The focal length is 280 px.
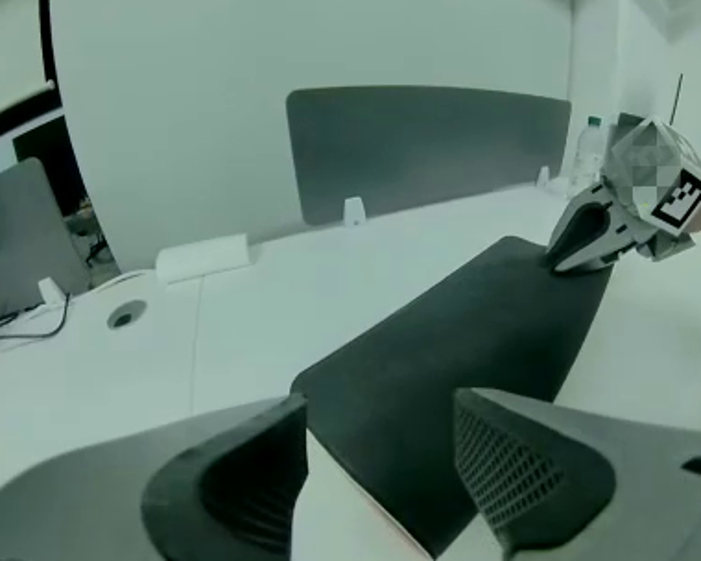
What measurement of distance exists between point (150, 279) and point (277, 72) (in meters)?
0.537

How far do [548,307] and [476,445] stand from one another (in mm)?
219

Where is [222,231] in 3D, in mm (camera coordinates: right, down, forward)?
(-351, -129, 726)

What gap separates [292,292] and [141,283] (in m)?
0.294

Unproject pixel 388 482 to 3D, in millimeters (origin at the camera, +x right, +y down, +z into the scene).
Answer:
(21, 128, 155)

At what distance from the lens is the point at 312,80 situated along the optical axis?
1.959ft

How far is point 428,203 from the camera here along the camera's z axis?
1.923 ft

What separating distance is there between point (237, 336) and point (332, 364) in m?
0.143

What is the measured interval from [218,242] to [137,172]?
1.245ft

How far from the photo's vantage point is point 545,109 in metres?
0.549

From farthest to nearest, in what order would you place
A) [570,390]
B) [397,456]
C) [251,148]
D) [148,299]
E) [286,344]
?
[251,148]
[148,299]
[286,344]
[570,390]
[397,456]

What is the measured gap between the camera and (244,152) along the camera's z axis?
0.639 meters

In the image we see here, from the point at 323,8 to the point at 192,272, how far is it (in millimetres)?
672

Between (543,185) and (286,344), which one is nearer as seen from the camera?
(286,344)

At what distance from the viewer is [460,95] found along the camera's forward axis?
0.463 m

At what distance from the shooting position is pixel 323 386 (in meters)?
0.231

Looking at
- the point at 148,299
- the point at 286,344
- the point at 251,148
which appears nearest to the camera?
the point at 286,344

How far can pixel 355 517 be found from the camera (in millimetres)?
167

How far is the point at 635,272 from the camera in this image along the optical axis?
12.95 inches

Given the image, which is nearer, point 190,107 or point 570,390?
point 570,390

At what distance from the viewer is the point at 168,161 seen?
587 mm

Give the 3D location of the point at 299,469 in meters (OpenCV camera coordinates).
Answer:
(-0.023, 0.081, 0.108)

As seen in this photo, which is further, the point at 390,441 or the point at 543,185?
the point at 543,185
